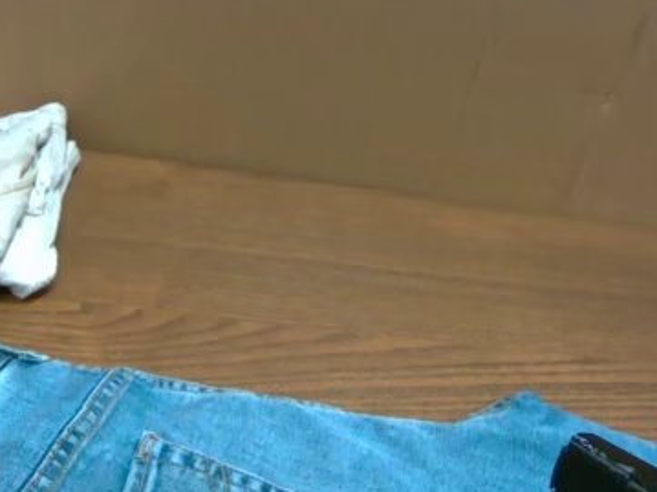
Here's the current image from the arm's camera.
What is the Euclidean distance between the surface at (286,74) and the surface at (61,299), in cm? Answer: Around 30.7cm.
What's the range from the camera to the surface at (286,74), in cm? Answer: Somewhere near 56.8cm.
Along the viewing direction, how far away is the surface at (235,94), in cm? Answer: Estimated at 57.3cm.
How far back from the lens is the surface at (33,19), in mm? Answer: Close to 518mm.
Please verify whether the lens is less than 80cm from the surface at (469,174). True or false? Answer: True
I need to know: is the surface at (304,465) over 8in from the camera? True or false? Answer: True
